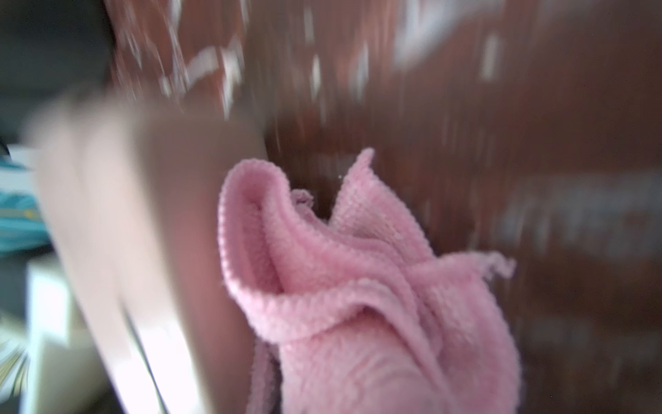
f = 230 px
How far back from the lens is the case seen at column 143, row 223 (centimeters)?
5.0 centimeters.
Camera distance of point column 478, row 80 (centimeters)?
5.5 centimeters.
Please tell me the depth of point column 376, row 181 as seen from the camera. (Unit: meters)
0.076 meters.
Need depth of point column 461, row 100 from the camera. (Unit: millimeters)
58 millimeters.
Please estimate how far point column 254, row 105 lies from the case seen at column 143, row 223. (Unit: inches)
3.0 inches.
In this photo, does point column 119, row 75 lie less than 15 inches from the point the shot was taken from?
Yes.
